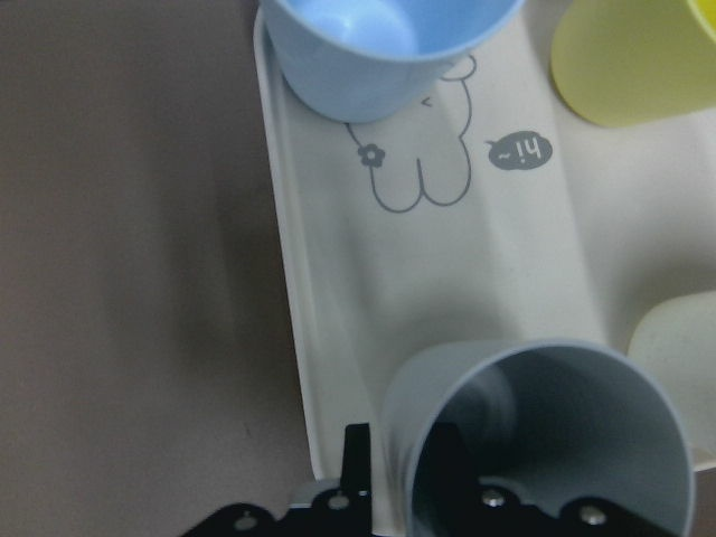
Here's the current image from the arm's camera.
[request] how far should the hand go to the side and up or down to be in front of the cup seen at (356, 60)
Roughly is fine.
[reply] left by 13 mm, up by 111 mm
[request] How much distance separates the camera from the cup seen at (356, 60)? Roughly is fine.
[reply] 124 mm
